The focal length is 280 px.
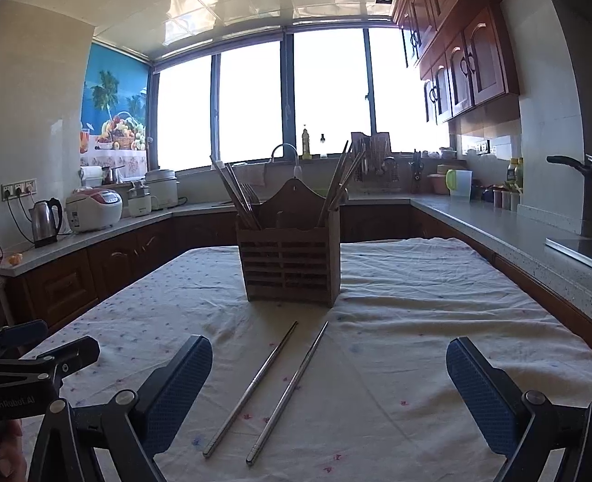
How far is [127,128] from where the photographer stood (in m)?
1.997

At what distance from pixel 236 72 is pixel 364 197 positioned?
166.5cm

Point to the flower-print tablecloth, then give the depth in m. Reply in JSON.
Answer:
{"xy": [414, 307], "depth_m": 0.368}

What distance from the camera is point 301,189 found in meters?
0.447

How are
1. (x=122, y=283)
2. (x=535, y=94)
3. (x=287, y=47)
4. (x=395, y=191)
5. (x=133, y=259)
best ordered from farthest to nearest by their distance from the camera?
(x=287, y=47) → (x=395, y=191) → (x=133, y=259) → (x=122, y=283) → (x=535, y=94)

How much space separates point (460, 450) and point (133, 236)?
5.126ft

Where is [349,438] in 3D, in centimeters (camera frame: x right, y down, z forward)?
(3.7, 14.8, 17.2)

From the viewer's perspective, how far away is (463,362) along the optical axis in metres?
0.082

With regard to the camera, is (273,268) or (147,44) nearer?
(273,268)

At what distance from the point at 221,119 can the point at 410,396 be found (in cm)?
249.4

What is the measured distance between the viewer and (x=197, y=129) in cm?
229.5

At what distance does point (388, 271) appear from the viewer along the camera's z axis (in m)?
0.517

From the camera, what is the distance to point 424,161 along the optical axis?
1768 millimetres

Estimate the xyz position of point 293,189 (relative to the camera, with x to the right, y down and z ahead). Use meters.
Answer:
(-0.004, -0.082, 0.451)

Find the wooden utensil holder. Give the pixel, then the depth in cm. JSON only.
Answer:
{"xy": [290, 264], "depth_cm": 41.1}

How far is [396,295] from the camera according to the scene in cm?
41.5

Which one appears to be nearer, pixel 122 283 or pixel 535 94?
pixel 535 94

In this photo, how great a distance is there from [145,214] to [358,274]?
162.5 cm

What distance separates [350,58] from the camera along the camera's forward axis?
194.2cm
